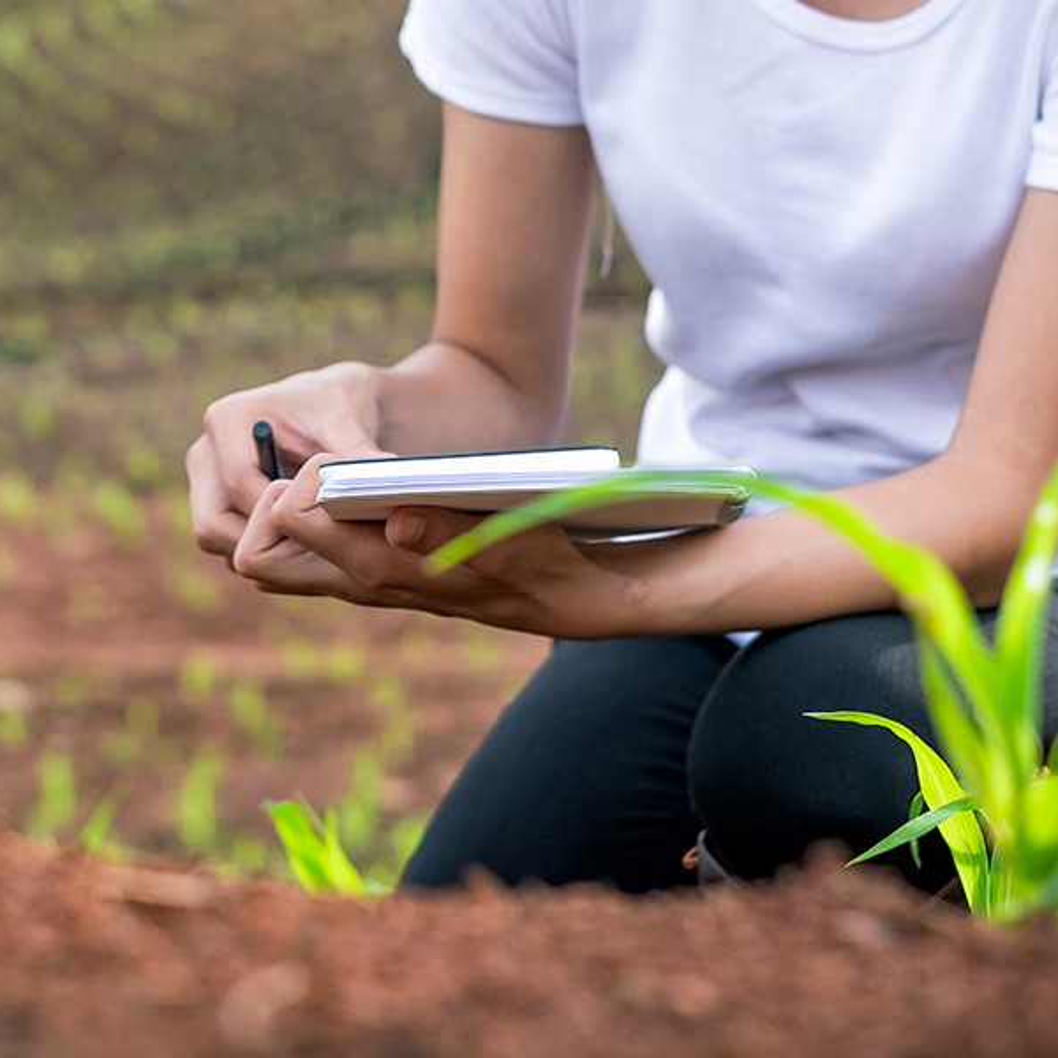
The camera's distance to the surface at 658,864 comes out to 1.3 metres.
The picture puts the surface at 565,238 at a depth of 1.4 metres.
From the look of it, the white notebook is 1.1 metres from the camera.
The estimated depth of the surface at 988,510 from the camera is 1.2 metres.
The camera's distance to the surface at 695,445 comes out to 1.4 metres.
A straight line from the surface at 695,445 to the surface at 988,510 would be 0.2 metres long.
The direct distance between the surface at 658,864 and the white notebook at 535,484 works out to 0.3 metres.
